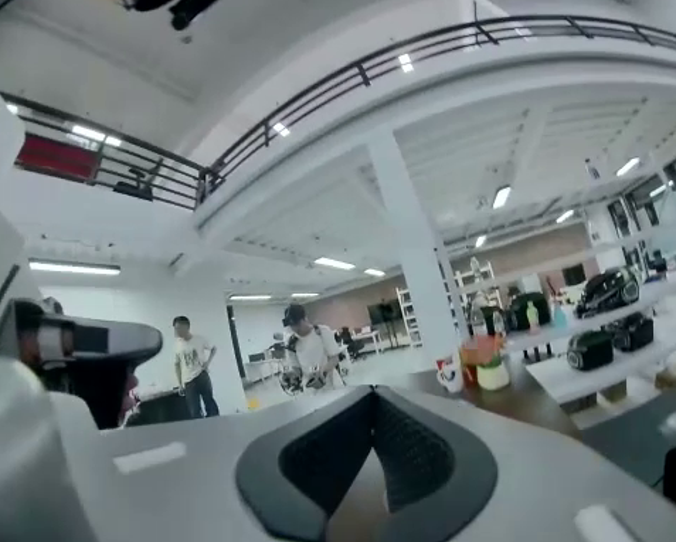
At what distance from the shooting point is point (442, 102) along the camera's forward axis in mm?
1112

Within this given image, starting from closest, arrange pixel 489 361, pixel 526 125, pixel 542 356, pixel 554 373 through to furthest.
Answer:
pixel 489 361 → pixel 554 373 → pixel 526 125 → pixel 542 356

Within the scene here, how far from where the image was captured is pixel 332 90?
6.085 feet

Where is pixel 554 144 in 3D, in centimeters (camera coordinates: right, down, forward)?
(245.0, -159.8, 154.2)

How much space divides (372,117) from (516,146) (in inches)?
67.80

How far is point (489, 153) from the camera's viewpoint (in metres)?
1.86

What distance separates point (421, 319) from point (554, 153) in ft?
9.69

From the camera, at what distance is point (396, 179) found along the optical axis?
50.32 inches

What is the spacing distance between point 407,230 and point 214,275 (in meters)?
3.58

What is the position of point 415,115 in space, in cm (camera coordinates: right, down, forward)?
(47.6, -105.0, 120.2)

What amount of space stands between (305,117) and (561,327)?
278.4 centimetres

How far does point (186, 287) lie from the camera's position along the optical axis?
10.377 ft

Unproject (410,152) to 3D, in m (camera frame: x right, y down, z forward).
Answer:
(0.639, -1.125, 1.802)

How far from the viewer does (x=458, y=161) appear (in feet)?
6.52

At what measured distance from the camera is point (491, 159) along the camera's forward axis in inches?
76.72

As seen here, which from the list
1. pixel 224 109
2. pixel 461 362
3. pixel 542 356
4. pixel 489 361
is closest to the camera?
pixel 489 361

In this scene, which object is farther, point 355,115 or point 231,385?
point 231,385

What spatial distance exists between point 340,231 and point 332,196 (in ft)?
3.40

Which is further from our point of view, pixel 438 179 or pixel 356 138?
pixel 438 179

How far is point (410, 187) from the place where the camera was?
1.23m

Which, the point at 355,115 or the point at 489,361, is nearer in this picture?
the point at 489,361

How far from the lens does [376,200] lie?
232.8cm

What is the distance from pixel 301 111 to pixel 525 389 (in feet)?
9.16
